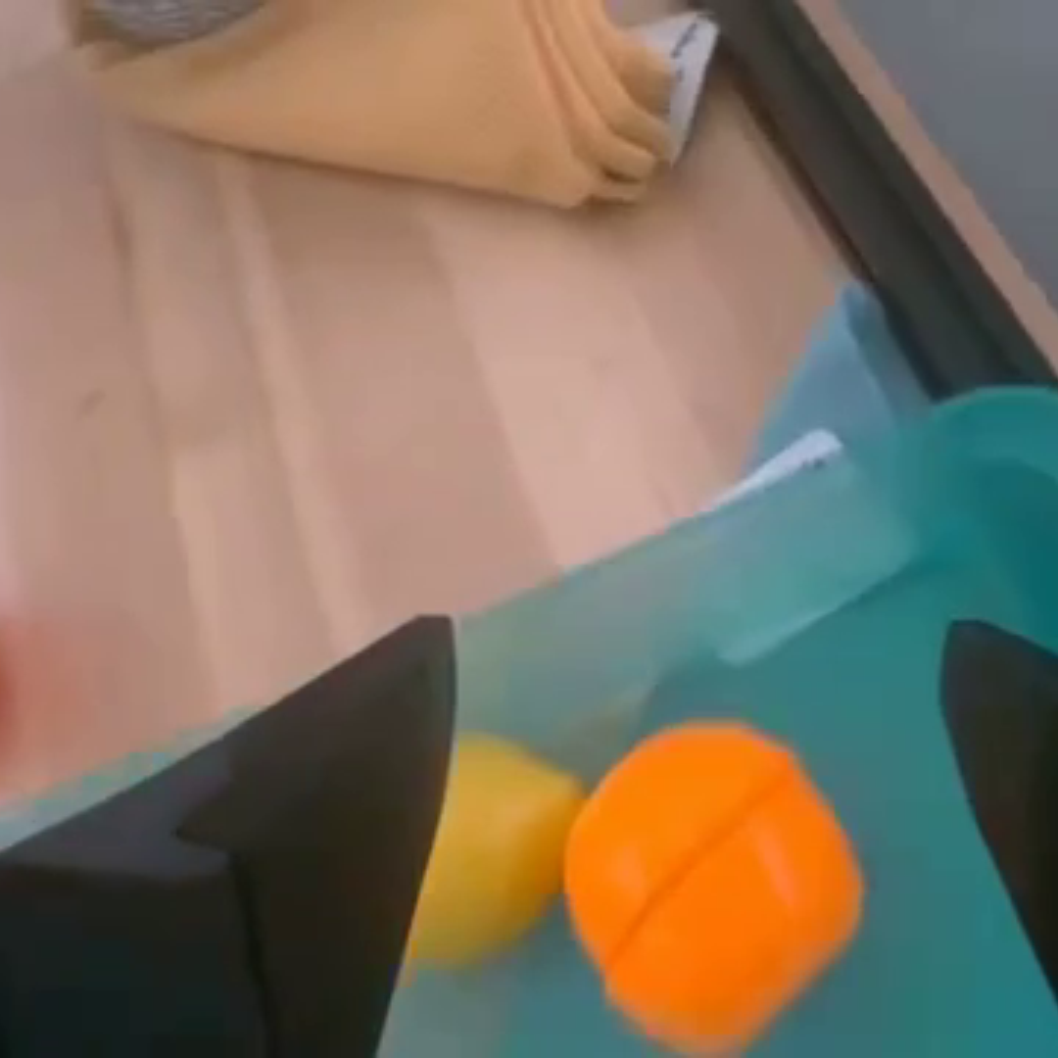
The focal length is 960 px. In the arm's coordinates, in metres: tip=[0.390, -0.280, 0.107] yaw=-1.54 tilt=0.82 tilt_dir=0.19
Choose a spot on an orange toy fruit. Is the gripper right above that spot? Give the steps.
Orange toy fruit: pixel (712, 871)
Going straight down, the gripper lands at: (719, 785)
Error right in the picture: about -0.002 m
Error up in the picture: about -0.015 m
Picture right, in the arm's axes = (cos(yaw), sin(yaw)) = (cos(-1.54), sin(-1.54)) = (0.031, -1.000)
Picture up, in the arm's axes = (-sin(yaw), cos(yaw)) = (1.000, 0.031)
Move = error right * picture right + error up * picture up = -0.002 * (0.031, -1.000) + (-0.015) * (1.000, 0.031) = (-0.015, 0.002) m
Goal = tip + move = (0.390, -0.280) + (-0.015, 0.002) = (0.375, -0.278) m
Distance to move = sqrt((-0.015)^2 + 0.002^2) = 0.015 m
Lined up (within 0.02 m)? 0.015 < 0.02, so yes
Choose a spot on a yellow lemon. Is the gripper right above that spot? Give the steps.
Yellow lemon: pixel (512, 794)
Going straight down, the gripper lands at: (719, 785)
Error right in the picture: about -0.040 m
Error up in the picture: about 0.000 m
Picture right, in the arm's axes = (cos(yaw), sin(yaw)) = (cos(-1.54), sin(-1.54)) = (0.031, -1.000)
Picture up, in the arm's axes = (-sin(yaw), cos(yaw)) = (1.000, 0.031)
Move = error right * picture right + error up * picture up = -0.040 * (0.031, -1.000) + 0.000 * (1.000, 0.031) = (-0.001, 0.040) m
Goal = tip + move = (0.390, -0.280) + (-0.001, 0.040) = (0.389, -0.240) m
Distance to move = sqrt((-0.001)^2 + 0.040^2) = 0.040 m
Lined up (within 0.02 m)? 0.040 >= 0.02, so no
